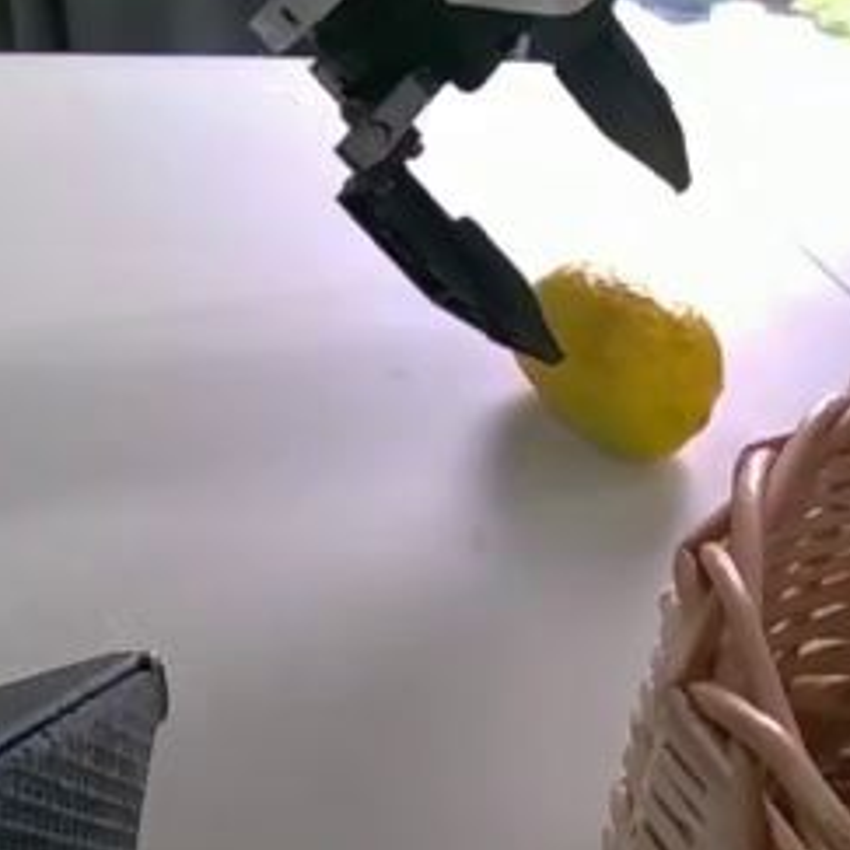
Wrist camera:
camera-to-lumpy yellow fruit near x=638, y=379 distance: 40.2 centimetres
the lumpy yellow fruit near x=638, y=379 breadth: 4.9 centimetres
